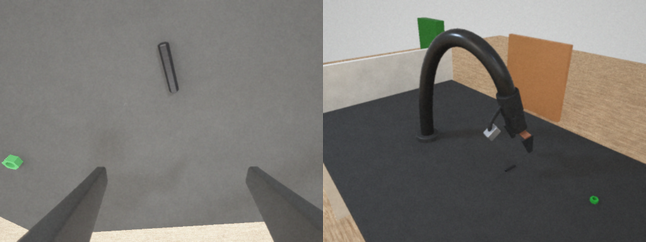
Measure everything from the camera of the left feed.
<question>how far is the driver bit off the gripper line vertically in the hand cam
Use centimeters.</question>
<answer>6.5 cm up.</answer>
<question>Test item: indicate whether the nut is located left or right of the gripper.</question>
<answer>Left.</answer>
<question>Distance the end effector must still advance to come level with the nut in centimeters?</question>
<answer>10.9 cm.</answer>
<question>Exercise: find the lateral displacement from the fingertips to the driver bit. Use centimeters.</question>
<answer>0.4 cm left.</answer>
